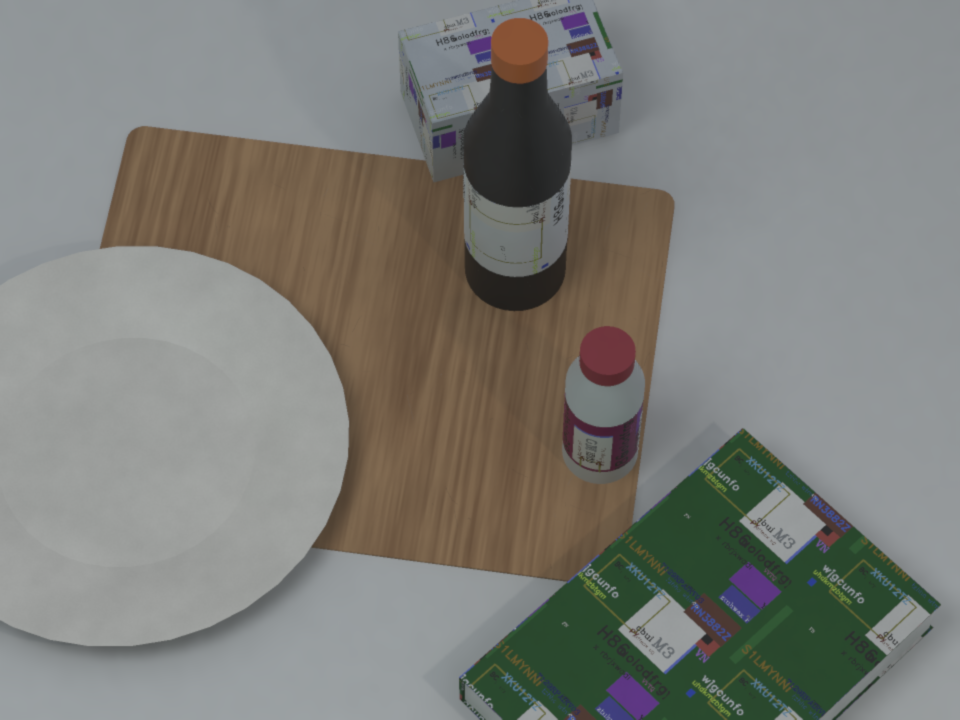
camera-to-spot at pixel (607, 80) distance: 1.71 metres
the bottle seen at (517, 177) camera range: 1.58 metres
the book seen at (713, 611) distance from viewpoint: 1.57 metres
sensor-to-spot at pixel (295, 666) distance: 1.59 metres
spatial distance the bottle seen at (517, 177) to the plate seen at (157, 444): 0.26 metres
